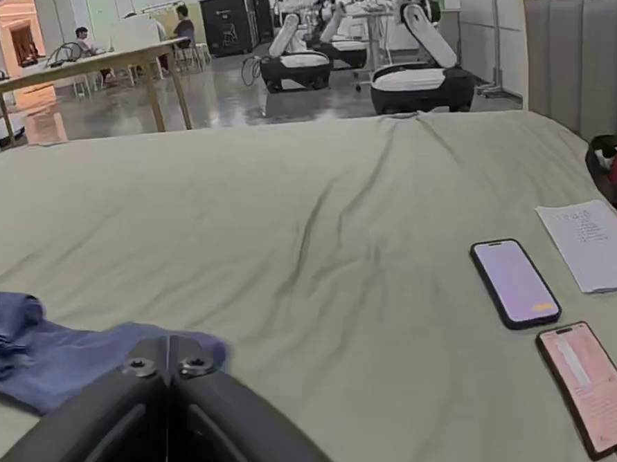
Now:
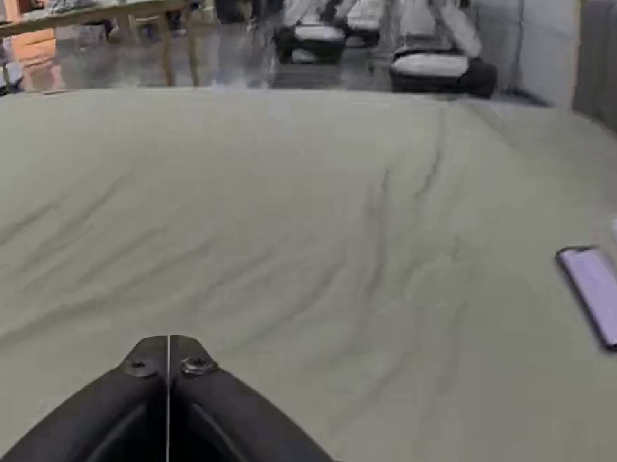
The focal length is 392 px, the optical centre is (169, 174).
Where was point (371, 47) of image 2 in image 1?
[357, 67]
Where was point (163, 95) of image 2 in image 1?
[145, 140]
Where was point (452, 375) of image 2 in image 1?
[341, 351]
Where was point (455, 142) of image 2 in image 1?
[397, 156]
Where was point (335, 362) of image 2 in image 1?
[244, 343]
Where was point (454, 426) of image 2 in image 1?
[336, 389]
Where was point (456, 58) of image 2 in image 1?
[431, 70]
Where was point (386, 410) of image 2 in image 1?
[278, 376]
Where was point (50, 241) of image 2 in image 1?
[43, 270]
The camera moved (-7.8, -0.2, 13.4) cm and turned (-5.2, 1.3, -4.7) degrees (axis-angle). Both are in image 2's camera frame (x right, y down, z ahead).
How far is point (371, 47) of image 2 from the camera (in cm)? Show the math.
Same point in image 1: (357, 67)
Lens distortion: too large to triangulate
Depth: about 422.2 cm
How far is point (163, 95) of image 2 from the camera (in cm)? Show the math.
Same point in image 1: (145, 140)
Lens distortion: small
With the camera's turn undone = (145, 140) rotated by (5.2, -1.3, 4.7) degrees = (140, 101)
Parallax in x = 140 - 163 = -23 px
Pixels from centre = 140 - 169 = -29 px
Depth = (focal length * move right - pixels from centre * move ahead) / parallax = (392 * (-7.8) - (-29) * 13.4) / (-23) = (-3057.6 - (-388.6)) / (-23) = -2669 / (-23) = 116.0 cm
